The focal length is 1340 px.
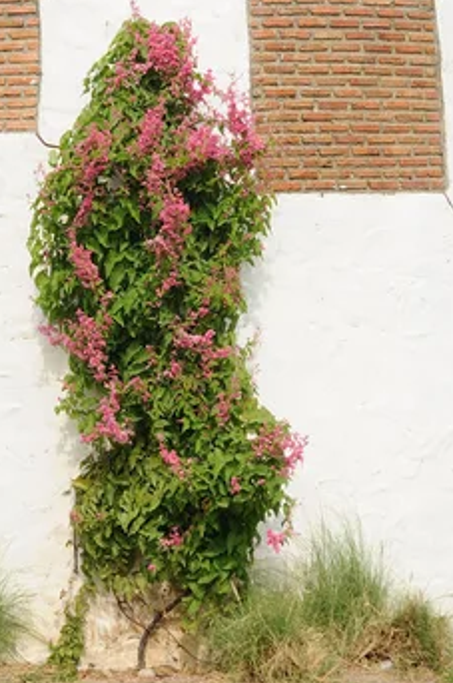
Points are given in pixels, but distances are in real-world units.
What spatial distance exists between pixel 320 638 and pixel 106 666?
104 centimetres

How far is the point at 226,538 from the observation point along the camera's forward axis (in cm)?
623

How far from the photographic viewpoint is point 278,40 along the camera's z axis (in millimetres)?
6777

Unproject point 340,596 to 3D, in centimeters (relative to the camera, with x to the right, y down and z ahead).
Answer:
(53, 118, 637)

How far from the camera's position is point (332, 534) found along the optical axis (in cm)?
663

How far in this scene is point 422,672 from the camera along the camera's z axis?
6311 millimetres

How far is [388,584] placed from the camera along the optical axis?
6.63 meters

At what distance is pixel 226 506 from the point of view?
238 inches

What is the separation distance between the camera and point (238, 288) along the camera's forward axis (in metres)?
6.30

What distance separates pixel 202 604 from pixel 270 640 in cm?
41

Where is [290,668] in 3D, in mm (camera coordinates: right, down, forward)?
(276, 1419, 5972)

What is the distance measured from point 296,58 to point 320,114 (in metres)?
0.32

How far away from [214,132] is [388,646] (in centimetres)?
259

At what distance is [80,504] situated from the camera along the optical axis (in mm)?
6328

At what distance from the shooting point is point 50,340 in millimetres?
6378

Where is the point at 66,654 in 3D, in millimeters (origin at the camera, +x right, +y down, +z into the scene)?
(-746, 1451, 6323)

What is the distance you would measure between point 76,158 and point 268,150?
1.00 meters

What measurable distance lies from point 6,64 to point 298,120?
4.98 feet
